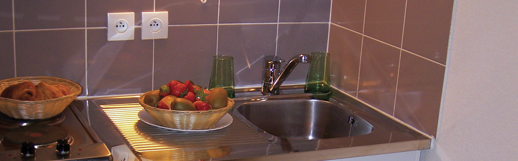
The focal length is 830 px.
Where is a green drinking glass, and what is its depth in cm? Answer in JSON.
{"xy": [318, 74], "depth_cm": 246.3}
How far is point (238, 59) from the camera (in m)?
2.454
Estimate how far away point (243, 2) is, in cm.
239.6
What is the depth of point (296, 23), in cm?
249.4
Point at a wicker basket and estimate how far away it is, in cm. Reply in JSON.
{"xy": [186, 116], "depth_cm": 202.6}
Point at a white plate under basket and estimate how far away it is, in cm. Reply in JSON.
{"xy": [216, 126], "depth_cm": 210.2}
